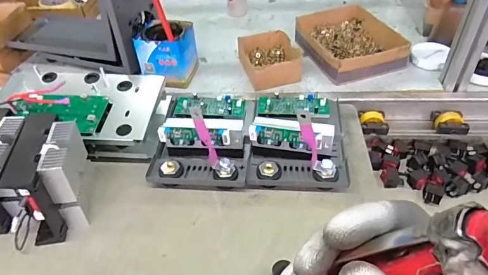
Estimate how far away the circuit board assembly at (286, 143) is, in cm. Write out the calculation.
Edges: (247, 166), (347, 165)
Physical span ≈ 16.3 cm
Span in pixels = sqrt((347 - 247)^2 + (166 - 165)^2) = 100 px
Focal length ≈ 370 px
Distance = focal length * physical span / span in pixels = 370 * 16.3 / 100 = 60.3 cm
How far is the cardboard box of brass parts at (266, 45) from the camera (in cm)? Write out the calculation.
Edges: (240, 63), (301, 52)
Physical span ≈ 12.9 cm
Span in pixels = sqrt((301 - 240)^2 + (63 - 52)^2) = 62 px
Distance = focal length * physical span / span in pixels = 370 * 12.9 / 62 = 77.0 cm
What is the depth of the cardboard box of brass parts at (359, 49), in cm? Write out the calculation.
Edges: (297, 43), (410, 43)
Physical span ≈ 25.0 cm
Span in pixels = 410 - 297 = 113 px
Distance = focal length * physical span / span in pixels = 370 * 25.0 / 113 = 81.9 cm
